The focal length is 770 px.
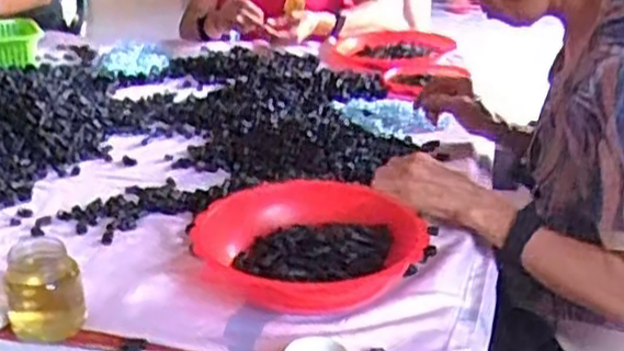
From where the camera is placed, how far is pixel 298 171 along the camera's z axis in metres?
1.030

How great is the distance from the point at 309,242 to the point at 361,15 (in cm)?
97.6

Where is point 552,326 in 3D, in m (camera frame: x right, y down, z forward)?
(0.293, 0.185, 0.967)

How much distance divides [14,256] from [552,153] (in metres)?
0.826

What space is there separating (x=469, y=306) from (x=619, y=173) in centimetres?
24.6

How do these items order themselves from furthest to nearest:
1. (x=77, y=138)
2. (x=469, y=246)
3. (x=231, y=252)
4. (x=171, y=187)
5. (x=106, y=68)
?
(x=106, y=68) → (x=77, y=138) → (x=171, y=187) → (x=469, y=246) → (x=231, y=252)

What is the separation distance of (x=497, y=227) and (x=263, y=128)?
0.383 metres

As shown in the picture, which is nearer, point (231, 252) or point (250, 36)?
point (231, 252)

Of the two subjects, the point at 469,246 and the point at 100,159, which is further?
the point at 100,159

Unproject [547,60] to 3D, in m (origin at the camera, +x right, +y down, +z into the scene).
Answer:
(0.418, -0.204, 1.419)

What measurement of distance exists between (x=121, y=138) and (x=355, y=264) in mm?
505

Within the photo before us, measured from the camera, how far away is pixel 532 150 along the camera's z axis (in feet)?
3.934

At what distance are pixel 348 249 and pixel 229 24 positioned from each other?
0.840m

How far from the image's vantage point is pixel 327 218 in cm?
89.0

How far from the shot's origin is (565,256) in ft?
2.828

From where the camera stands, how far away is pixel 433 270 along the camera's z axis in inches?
34.34

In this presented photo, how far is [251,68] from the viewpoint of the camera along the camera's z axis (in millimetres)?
1422

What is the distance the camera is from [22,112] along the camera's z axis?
1139mm

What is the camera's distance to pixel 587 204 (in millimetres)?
946

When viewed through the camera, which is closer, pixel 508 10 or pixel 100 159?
pixel 508 10

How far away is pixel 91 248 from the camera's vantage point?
0.893 meters

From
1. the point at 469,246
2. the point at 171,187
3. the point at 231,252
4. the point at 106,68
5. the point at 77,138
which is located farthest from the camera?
the point at 106,68

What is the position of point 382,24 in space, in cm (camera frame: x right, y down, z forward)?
(15.9, -34.4, 179.2)
